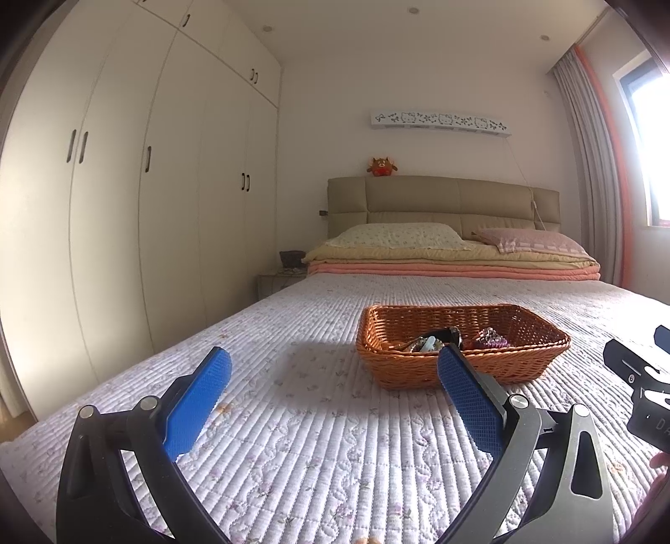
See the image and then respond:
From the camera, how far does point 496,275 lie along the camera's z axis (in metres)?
1.078

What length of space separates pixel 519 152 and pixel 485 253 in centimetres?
130.4

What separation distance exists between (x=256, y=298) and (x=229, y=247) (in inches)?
19.86

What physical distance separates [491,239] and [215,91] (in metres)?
1.863

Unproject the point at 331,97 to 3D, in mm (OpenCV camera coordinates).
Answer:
(-32, -1578, 1867)

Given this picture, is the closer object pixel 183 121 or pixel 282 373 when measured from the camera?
pixel 282 373

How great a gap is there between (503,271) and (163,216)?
65.38 inches

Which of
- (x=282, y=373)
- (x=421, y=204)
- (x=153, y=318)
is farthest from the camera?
(x=421, y=204)

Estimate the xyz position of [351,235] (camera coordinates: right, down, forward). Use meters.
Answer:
(0.088, -0.228, 1.401)

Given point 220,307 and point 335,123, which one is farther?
point 335,123

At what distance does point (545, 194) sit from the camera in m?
1.449

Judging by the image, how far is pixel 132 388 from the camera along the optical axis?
0.238 metres

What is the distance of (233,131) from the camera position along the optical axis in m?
1.448

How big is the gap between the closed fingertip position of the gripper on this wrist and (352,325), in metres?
0.397

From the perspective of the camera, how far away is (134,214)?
83.1cm

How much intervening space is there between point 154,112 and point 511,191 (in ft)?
7.541

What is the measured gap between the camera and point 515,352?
221mm

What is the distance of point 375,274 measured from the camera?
1.206m

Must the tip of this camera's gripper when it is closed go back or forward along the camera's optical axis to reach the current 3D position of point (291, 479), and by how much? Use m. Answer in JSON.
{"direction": "forward", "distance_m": 0.023}

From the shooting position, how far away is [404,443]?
193mm

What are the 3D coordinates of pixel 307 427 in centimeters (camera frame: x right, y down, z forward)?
(-2.7, 14.8, 22.2)

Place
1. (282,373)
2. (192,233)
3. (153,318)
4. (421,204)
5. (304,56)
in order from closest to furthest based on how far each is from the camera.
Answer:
(282,373)
(153,318)
(192,233)
(421,204)
(304,56)

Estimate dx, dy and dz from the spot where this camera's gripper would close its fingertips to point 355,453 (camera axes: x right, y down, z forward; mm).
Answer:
(18, 119, 56)

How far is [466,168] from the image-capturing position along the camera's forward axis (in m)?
1.711

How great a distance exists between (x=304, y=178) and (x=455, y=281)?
5.038ft

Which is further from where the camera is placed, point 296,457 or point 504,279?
point 504,279

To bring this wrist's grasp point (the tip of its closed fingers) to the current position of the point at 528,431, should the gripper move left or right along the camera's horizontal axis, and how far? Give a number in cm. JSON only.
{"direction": "right", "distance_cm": 5.4}
